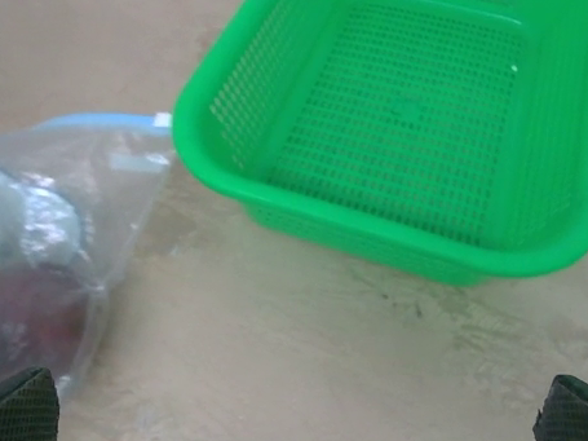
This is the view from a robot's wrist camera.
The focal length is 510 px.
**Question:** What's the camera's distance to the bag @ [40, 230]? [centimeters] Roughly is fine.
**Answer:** 32 cm

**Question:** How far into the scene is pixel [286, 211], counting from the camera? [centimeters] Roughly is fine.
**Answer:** 29 cm

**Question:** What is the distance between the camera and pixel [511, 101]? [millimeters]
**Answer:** 451 mm

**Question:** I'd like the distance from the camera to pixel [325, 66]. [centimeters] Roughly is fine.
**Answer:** 48 cm

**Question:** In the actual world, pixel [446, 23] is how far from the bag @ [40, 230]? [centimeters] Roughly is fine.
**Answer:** 42 cm

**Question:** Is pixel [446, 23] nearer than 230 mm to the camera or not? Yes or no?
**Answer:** no

